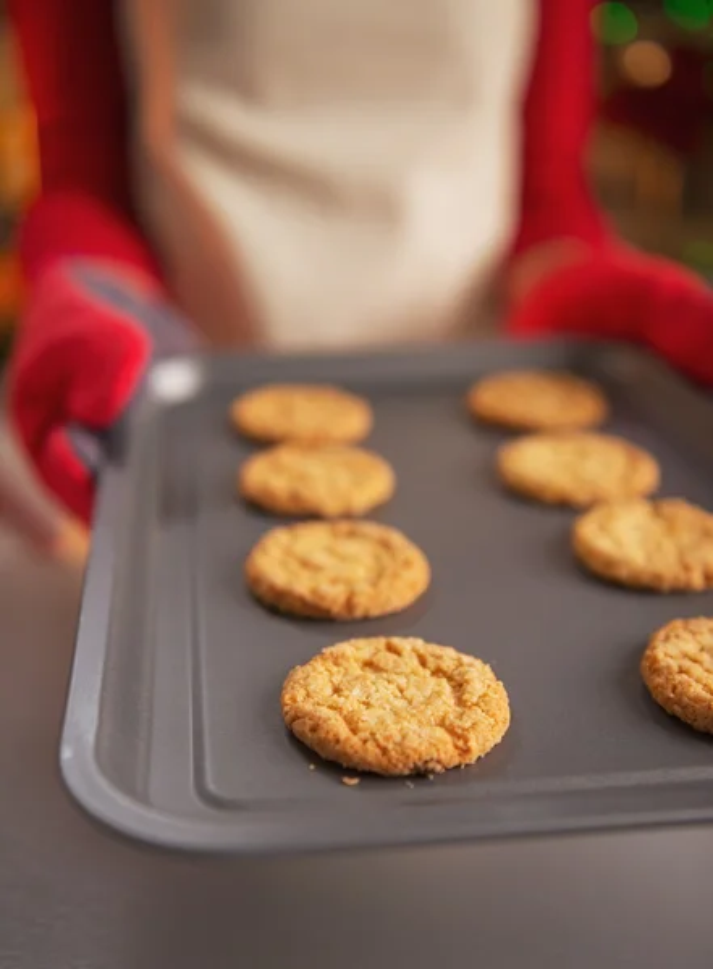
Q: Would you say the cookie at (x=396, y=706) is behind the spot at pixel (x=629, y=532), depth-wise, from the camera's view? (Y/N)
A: N
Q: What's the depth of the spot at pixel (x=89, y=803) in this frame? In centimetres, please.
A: around 51.6 centimetres
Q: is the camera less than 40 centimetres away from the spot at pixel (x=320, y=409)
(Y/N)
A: N
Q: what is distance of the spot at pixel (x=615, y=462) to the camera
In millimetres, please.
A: around 741 millimetres
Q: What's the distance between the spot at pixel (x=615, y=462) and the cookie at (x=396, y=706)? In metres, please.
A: around 0.213 metres
